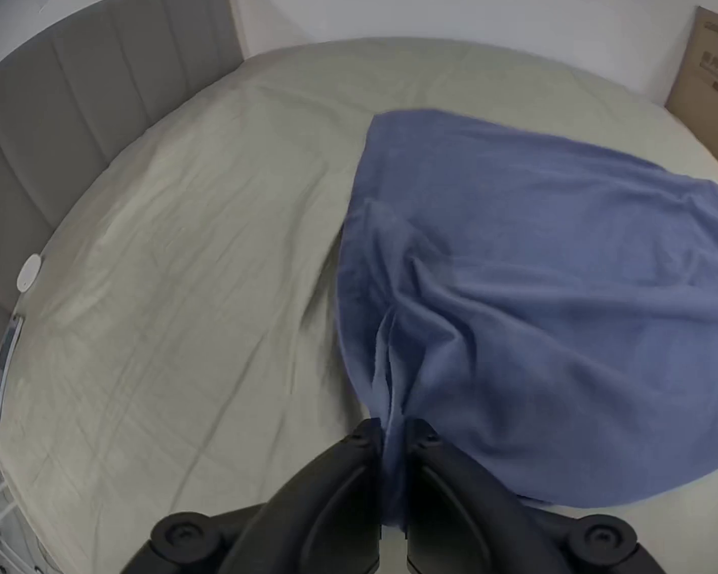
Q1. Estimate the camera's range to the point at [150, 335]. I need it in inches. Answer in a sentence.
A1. The point at [150, 335] sits 6.5 in from the camera.

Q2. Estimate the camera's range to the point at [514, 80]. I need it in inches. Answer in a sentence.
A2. The point at [514, 80] sits 14.6 in from the camera.

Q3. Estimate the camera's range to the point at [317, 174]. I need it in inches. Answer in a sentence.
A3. The point at [317, 174] sits 9.0 in from the camera.

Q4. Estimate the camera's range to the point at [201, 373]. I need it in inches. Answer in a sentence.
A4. The point at [201, 373] sits 5.7 in from the camera.

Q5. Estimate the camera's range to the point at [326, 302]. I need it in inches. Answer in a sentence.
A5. The point at [326, 302] sits 6.3 in from the camera.

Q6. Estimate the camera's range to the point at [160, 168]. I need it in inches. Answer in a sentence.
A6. The point at [160, 168] sits 11.9 in from the camera.

